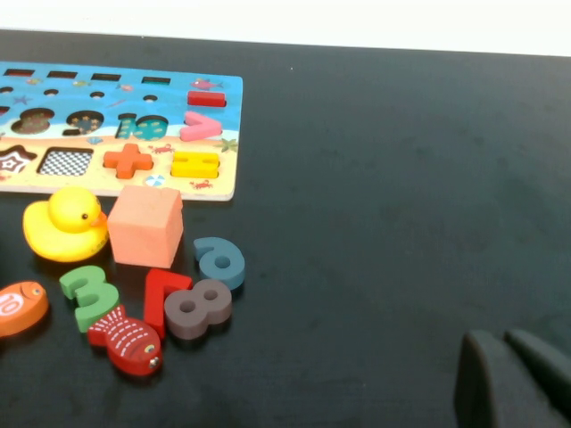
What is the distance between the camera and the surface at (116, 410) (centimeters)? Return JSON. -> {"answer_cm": 22.8}
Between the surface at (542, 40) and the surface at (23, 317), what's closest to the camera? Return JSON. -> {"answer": "surface at (23, 317)"}
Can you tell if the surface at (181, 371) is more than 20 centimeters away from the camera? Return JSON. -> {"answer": true}
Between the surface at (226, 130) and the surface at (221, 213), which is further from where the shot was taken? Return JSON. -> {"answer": "surface at (226, 130)"}
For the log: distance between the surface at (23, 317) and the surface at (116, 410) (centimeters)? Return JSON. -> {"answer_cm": 6.2}
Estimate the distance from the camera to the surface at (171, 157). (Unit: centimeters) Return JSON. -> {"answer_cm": 35.0}
